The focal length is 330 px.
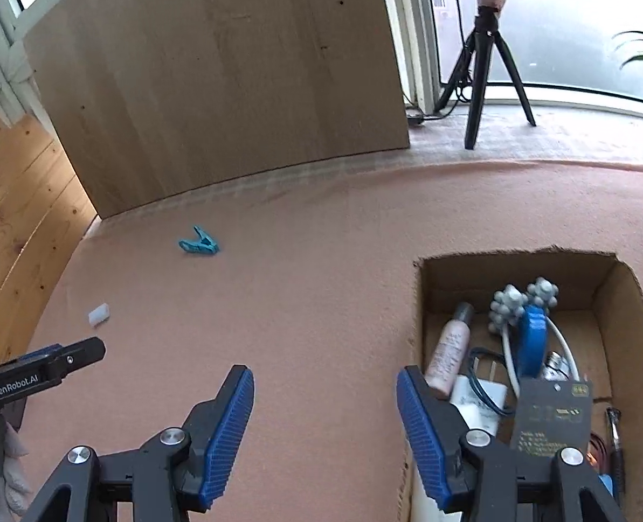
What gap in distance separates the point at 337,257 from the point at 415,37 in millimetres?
340

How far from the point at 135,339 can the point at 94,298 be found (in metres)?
0.14

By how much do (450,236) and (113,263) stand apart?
0.45m

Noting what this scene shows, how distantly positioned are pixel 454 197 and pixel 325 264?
0.515 ft

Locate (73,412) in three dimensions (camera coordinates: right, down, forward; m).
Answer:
(-0.286, 0.166, 0.271)

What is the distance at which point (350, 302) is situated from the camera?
0.927ft

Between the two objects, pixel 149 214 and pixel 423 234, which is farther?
pixel 149 214

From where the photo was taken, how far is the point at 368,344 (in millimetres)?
253

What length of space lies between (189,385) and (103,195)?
42.8 centimetres

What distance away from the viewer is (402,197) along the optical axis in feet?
1.15

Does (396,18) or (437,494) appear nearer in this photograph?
(437,494)

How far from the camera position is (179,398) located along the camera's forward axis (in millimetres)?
259

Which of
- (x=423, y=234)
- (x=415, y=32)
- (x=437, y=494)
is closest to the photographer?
(x=437, y=494)

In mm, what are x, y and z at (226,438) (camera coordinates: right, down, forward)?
(-27, 48, 80)

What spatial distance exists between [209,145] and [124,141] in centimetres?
15.0

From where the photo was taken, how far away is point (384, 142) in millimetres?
416

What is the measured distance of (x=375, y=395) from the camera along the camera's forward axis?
0.23 m

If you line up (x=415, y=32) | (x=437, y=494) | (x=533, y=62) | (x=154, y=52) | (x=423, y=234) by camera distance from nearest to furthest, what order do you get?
(x=437, y=494) < (x=423, y=234) < (x=154, y=52) < (x=415, y=32) < (x=533, y=62)

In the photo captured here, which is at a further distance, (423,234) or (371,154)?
(371,154)

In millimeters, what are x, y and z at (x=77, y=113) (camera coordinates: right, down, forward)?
(-394, -250, 395)

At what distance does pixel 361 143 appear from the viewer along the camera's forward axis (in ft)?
1.38

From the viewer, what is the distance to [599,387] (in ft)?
0.55

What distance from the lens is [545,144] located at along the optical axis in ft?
1.21
